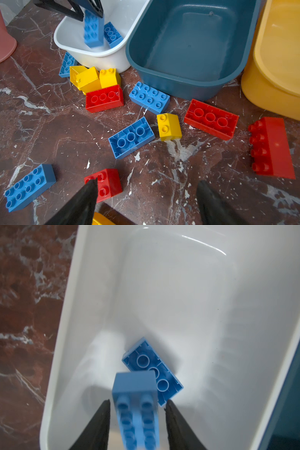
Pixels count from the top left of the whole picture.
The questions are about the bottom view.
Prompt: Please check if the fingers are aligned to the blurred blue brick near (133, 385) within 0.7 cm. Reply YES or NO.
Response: NO.

